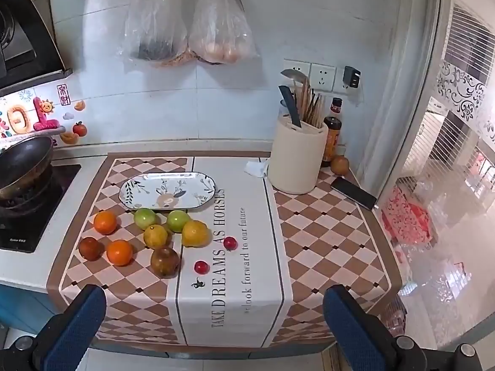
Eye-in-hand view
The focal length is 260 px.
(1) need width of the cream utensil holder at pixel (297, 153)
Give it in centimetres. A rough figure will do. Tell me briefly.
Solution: Maybe 14 centimeters.
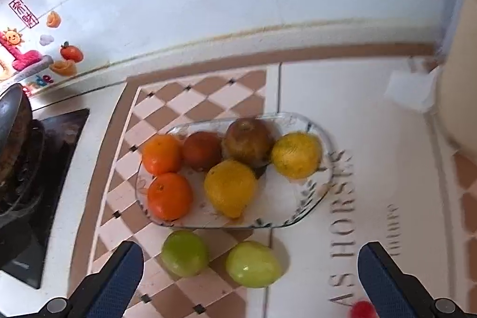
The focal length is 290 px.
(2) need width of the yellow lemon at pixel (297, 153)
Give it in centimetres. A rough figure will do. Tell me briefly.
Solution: Maybe 6 centimeters.
